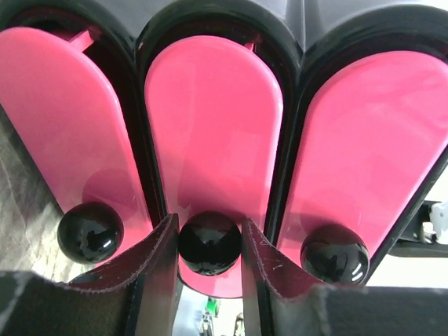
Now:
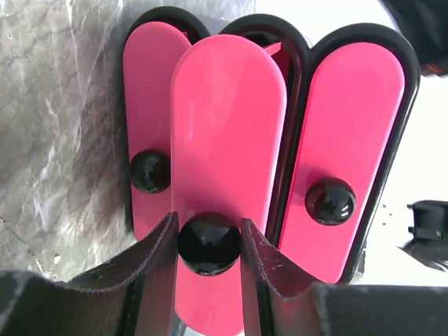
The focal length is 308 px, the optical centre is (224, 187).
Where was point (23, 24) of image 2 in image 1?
out of view
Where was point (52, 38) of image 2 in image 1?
out of view
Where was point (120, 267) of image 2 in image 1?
on the gripper
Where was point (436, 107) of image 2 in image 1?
hidden
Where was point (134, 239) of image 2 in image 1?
hidden
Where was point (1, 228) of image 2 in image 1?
out of view
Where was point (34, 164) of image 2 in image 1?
out of view
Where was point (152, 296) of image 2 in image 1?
on the gripper
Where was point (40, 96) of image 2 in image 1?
out of view
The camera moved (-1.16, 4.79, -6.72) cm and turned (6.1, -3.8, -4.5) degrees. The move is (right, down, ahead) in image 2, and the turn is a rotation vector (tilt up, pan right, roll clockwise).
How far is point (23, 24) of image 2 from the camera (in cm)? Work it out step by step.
Same point in image 1: out of view, so can't triangulate
Depth by eye ≈ 13.3 cm
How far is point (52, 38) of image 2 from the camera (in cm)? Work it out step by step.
Same point in image 1: out of view, so can't triangulate
Depth by eye ≈ 14.9 cm
